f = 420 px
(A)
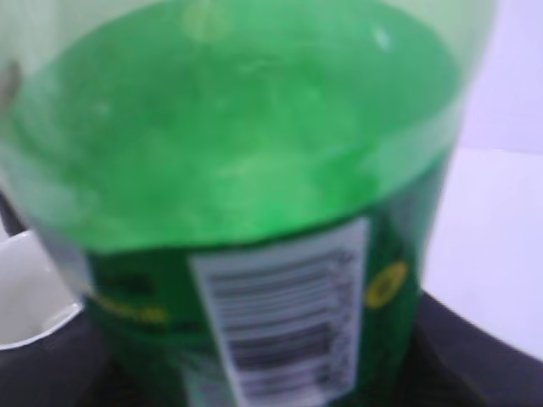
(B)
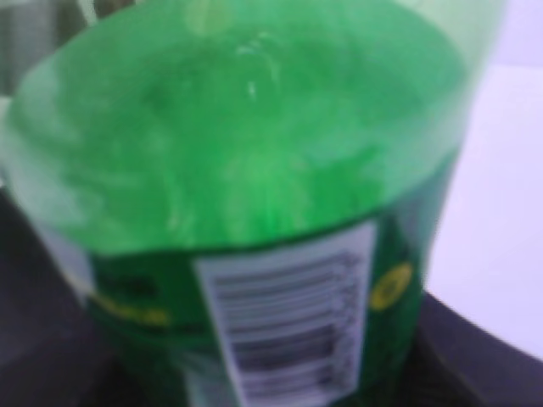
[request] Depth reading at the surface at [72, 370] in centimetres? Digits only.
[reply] 6
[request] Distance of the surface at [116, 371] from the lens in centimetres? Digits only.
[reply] 6
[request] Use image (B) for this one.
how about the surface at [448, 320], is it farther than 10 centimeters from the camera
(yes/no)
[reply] No
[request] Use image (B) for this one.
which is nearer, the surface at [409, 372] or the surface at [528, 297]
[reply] surface at [409, 372]
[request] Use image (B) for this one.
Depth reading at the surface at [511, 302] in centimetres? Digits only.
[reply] 19
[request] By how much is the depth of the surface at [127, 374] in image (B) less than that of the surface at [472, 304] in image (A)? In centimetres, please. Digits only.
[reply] 24
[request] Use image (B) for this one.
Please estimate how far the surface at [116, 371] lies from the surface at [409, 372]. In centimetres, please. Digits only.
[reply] 5
